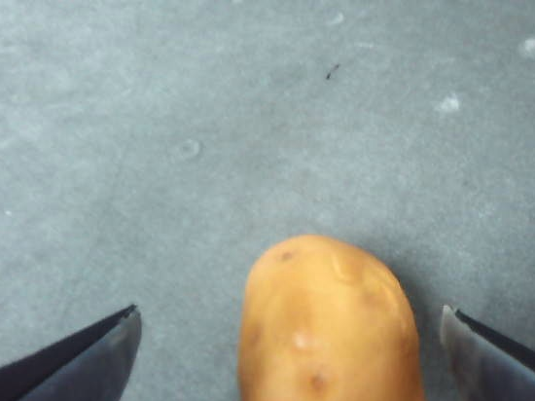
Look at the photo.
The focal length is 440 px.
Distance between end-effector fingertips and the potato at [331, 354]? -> approx 20mm
